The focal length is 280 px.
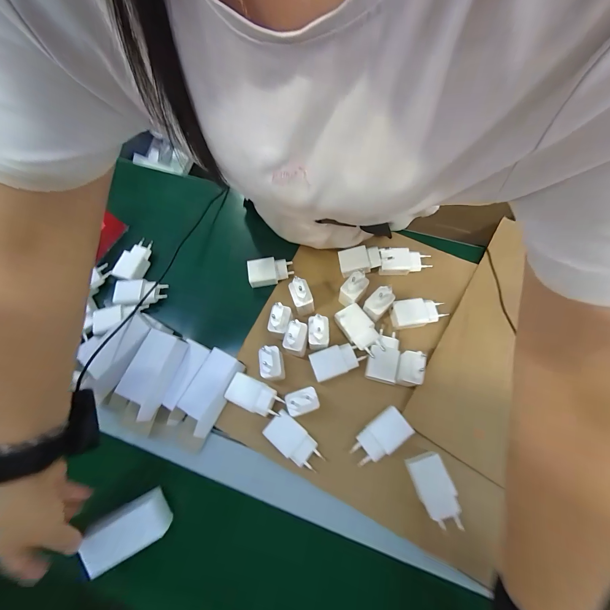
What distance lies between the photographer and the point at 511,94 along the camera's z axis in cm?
12.6

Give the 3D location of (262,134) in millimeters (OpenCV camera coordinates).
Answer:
(-30, -119, 194)

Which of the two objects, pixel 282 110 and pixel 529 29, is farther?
pixel 282 110

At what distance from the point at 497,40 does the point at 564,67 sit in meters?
0.029

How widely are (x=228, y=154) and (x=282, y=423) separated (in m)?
0.305

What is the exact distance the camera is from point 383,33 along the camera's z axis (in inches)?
5.26

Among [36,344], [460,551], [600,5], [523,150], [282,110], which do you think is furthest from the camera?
[460,551]

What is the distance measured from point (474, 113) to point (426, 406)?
14.30 inches

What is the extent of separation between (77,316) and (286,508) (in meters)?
0.344

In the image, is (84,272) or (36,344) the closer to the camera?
(36,344)

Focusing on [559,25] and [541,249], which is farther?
[541,249]

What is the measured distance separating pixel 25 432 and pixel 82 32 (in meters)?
0.309

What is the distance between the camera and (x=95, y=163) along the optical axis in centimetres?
20.5

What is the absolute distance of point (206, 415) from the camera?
1.192 ft

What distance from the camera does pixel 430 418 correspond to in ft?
1.271

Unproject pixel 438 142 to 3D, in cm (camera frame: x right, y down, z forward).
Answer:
(7.7, -9.4, 16.0)

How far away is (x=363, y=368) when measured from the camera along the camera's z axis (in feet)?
1.301

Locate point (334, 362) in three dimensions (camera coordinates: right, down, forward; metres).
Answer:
(0.040, 0.079, 0.379)

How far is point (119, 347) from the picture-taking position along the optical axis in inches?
14.30

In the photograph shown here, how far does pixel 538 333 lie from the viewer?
19.5 centimetres

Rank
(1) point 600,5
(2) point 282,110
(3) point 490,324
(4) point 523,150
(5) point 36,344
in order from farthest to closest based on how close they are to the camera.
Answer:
(3) point 490,324 > (5) point 36,344 > (2) point 282,110 > (4) point 523,150 > (1) point 600,5

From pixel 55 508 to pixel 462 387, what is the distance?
0.488m

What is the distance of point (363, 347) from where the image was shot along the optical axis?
0.384 meters
